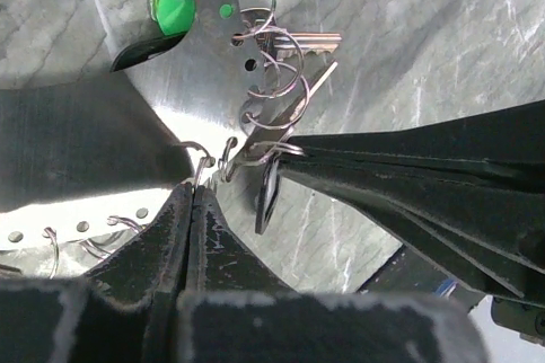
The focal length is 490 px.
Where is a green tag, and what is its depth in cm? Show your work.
Position in the image: (176, 8)
Endpoints: (157, 5), (194, 5)
Size in the image = 194 - 157 = 37 px
Real size ~ 1.1 cm
Distance from the camera = focal length * real size / size in the image = 490 * 1.1 / 37 = 14.6 cm
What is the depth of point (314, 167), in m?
0.150
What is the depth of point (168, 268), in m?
0.084
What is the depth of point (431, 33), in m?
0.206
